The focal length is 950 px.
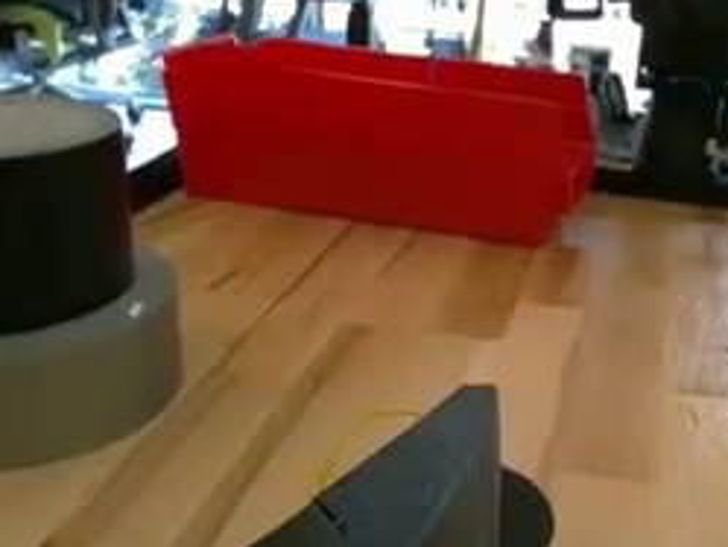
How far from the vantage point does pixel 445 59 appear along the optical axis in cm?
70.4

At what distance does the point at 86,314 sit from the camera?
42.8cm

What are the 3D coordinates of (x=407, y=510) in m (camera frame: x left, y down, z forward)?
(-0.004, 0.018, 0.072)

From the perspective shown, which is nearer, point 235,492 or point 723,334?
point 235,492

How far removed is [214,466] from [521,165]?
30.3cm

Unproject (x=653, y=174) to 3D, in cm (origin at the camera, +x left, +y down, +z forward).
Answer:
(-23.3, -8.0, 73.5)

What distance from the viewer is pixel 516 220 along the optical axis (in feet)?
2.088

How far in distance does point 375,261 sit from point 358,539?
54.9cm

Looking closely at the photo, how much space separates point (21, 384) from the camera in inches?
15.81

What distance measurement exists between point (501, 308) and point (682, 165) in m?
0.267

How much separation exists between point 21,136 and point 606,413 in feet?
0.962

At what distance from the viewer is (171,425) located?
44.2 cm

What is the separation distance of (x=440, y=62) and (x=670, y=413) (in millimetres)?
356

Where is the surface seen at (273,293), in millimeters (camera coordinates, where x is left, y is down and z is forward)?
(50, 12, 572)

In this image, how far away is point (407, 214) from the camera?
26.17 inches

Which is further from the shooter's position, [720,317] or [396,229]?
[396,229]

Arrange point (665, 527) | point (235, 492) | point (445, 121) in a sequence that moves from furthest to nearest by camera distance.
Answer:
1. point (445, 121)
2. point (235, 492)
3. point (665, 527)

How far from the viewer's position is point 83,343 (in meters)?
0.411

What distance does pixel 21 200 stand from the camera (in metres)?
0.396

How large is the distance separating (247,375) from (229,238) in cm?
18.9

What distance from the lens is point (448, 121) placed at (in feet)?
2.038

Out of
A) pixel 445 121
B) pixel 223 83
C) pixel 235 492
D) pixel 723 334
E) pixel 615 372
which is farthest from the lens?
pixel 223 83
